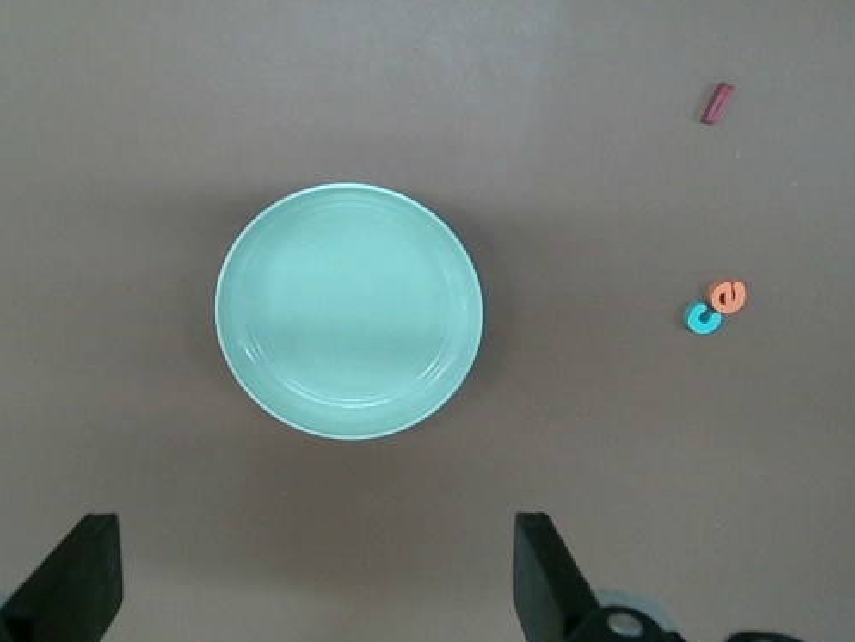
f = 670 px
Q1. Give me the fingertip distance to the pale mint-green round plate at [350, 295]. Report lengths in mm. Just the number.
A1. 348

